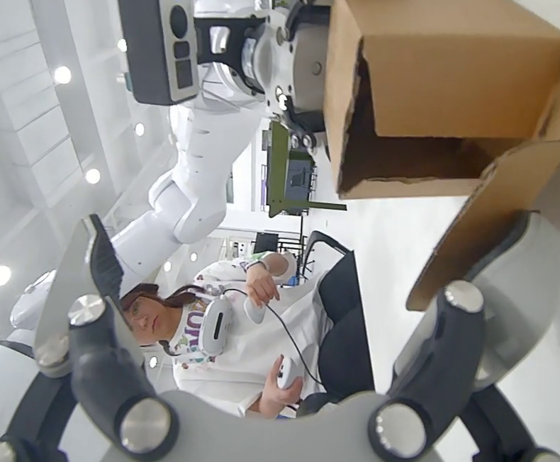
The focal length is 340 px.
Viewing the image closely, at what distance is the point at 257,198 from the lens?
5995mm

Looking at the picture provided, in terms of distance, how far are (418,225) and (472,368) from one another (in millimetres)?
225

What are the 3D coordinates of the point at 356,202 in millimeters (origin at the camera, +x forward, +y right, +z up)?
(538, 123, 49)

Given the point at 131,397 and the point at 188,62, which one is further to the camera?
the point at 188,62

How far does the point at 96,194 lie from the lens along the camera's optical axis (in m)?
5.407

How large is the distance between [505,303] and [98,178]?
241.96 inches

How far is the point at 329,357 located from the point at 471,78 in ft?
2.855

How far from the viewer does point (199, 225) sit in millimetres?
589

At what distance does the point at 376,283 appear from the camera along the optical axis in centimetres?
41.4

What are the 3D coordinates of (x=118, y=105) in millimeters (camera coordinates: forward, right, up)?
(5271, -2621, 2041)

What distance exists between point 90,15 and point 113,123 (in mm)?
1570

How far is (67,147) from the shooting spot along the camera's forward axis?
188.87 inches

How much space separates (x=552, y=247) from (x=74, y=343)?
0.113 m

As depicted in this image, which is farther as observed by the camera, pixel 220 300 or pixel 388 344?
pixel 220 300

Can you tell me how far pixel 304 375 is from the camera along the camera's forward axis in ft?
3.214

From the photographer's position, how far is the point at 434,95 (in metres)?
0.120

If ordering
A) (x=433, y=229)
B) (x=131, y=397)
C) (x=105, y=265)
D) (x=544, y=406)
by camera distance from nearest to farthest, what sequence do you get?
(x=131, y=397), (x=105, y=265), (x=544, y=406), (x=433, y=229)

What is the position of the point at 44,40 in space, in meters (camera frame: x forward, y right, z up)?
(4.242, -3.224, 2.568)

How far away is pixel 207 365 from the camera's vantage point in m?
1.047

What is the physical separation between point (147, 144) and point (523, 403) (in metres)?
6.854

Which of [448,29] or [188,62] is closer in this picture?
[448,29]

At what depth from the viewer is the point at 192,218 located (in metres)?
0.574

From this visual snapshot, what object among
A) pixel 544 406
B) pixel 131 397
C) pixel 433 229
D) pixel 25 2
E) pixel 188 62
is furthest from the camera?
pixel 25 2
